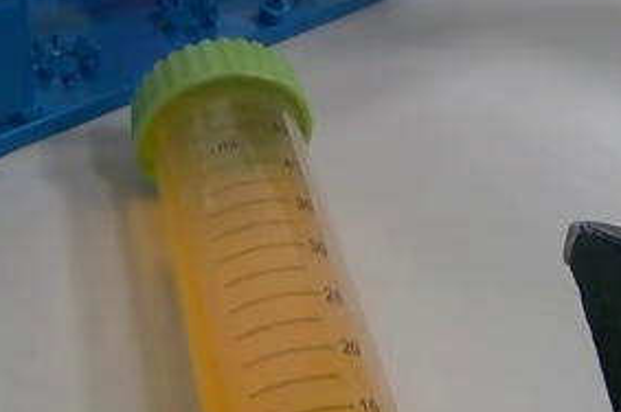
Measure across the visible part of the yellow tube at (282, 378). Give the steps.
Real span ≈ 2.8 cm
Edges: (200, 396), (376, 358)
Span in the image = √((376 − 200)² + (396 − 358)²) = 180 px
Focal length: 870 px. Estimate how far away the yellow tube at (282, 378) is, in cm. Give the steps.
Depth = focal length × real span / span in the image = 870 × 2.8 / 180 = 13.5 cm
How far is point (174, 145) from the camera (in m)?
0.168
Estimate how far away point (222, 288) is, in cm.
14.3
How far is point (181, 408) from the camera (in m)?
0.148
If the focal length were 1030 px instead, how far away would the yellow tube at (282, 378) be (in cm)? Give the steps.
Depth = focal length × real span / span in the image = 1030 × 2.8 / 180 = 16.0 cm
